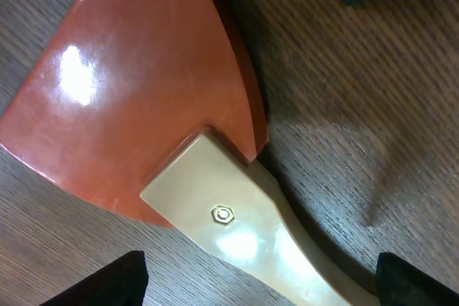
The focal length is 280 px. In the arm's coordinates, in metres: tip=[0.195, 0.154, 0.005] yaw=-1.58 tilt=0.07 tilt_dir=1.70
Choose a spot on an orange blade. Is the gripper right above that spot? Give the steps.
Orange blade: at (128, 101)
Going straight down, the gripper lands at: (261, 252)
Error right in the image ≈ -0.039 m
Error up in the image ≈ 0.051 m
Image right, in the arm's axes = (cos(yaw), sin(yaw)) = (cos(-1.58), sin(-1.58)) = (-0.009, -1.000)
Image up, in the arm's axes = (-sin(yaw), cos(yaw)) = (1.000, -0.009)
Move = error right · image right + error up · image up = -0.039 · (-0.009, -1.000) + 0.051 · (1.000, -0.009) = (0.051, 0.039) m
New position = tip + move = (0.195, 0.154) + (0.051, 0.039) = (0.246, 0.193) m
Length of the move = √(0.051² + 0.039²) = 0.064 m
Lined up (within 0.02 m)? 0.064 ≥ 0.02, so no
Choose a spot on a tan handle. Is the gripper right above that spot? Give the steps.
Tan handle: at (239, 229)
Going straight down, the gripper lands at: (261, 252)
Error right in the image ≈ -0.008 m
Error up in the image ≈ 0.009 m
Image right, in the arm's axes = (cos(yaw), sin(yaw)) = (cos(-1.58), sin(-1.58)) = (-0.009, -1.000)
Image up, in the arm's axes = (-sin(yaw), cos(yaw)) = (1.000, -0.009)
Move = error right · image right + error up · image up = -0.008 · (-0.009, -1.000) + 0.009 · (1.000, -0.009) = (0.009, 0.008) m
New position = tip + move = (0.195, 0.154) + (0.009, 0.008) = (0.204, 0.162) m
Length of the move = √(0.009² + 0.008²) = 0.012 m
Lined up (within 0.02 m)? 0.012 < 0.02, so yes
